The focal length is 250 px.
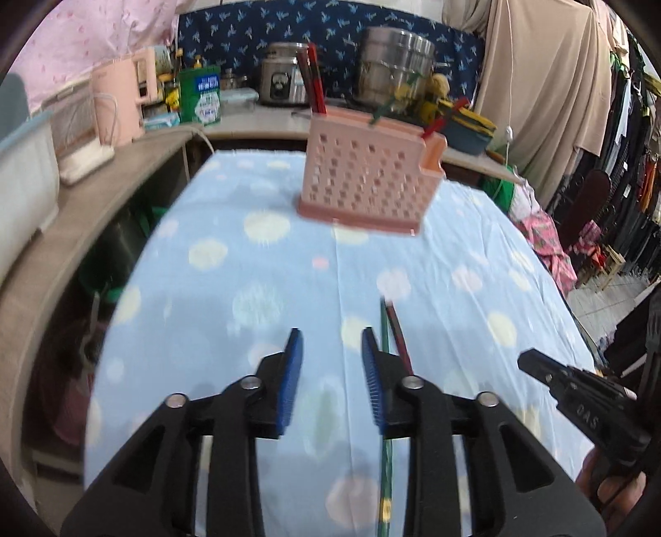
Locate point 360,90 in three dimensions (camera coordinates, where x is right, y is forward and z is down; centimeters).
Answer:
(10.4, 72.9, -62.3)

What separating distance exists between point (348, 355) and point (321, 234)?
16.4 cm

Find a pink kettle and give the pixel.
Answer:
[120,103]

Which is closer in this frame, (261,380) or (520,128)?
(261,380)

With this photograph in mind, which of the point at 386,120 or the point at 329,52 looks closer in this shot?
the point at 386,120

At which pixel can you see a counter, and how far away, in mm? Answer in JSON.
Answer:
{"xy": [265, 120], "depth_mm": 647}

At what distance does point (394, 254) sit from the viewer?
0.32 m

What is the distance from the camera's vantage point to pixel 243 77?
2.653 ft

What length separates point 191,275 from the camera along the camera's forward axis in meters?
0.25

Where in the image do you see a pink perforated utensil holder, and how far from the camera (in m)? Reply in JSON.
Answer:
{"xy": [368, 182], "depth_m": 0.305}

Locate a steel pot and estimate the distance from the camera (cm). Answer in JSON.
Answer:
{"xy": [393, 66], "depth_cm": 60.4}

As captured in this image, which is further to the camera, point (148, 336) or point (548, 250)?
point (548, 250)

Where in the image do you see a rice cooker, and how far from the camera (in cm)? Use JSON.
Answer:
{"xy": [285, 81], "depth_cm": 68.8}

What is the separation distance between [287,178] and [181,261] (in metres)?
0.24

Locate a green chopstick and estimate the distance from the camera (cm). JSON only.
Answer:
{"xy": [386, 466], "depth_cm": 15.2}

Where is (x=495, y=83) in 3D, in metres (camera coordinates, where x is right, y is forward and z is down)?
(0.769, 0.761, -0.866)

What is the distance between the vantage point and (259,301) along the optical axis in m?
0.24

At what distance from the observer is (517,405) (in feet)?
0.62

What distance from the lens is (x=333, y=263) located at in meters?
0.29

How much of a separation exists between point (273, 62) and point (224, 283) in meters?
0.83

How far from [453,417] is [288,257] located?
250mm

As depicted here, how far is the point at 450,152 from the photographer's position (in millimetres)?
702

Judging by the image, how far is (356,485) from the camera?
14.0 centimetres
